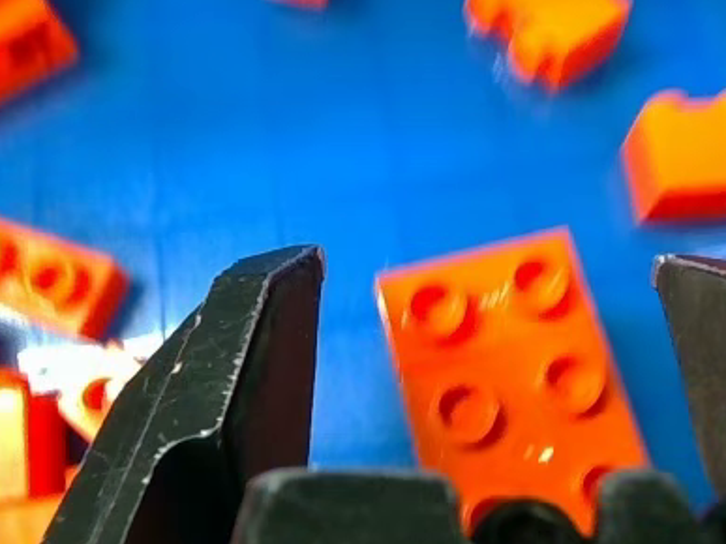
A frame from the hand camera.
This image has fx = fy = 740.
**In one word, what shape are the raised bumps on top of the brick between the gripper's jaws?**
Round

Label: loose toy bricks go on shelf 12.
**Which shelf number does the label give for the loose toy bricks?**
The label says they go on shelf 12.

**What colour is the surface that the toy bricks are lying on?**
Bright blue

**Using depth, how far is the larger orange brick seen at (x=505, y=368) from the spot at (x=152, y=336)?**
Looks like 2.6 inches.

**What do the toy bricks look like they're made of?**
They seem to be made of shiny plastic.

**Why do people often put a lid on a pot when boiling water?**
A lid keeps the heat in, so the water boils faster.

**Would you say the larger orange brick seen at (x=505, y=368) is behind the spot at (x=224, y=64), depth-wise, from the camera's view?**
no

